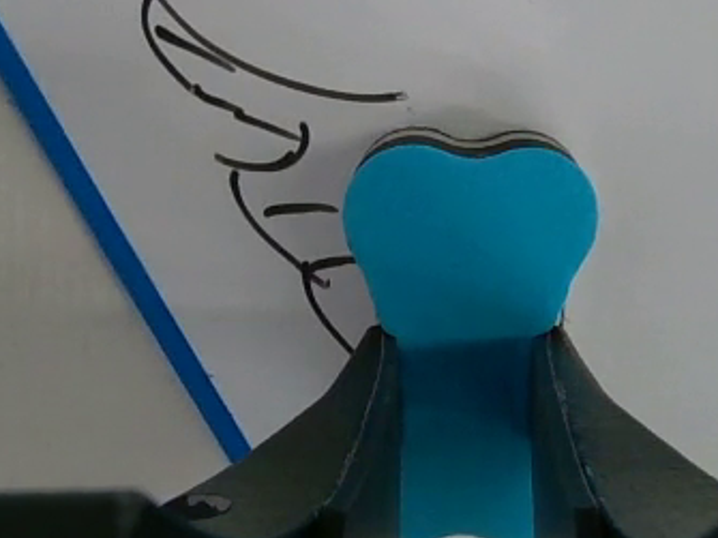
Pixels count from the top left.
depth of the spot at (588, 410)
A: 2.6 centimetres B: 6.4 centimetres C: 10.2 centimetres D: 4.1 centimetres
C
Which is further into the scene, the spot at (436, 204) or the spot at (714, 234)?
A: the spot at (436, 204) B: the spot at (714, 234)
B
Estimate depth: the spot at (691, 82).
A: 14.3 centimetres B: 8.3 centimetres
A
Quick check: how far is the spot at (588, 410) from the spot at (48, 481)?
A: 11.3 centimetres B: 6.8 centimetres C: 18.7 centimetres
A
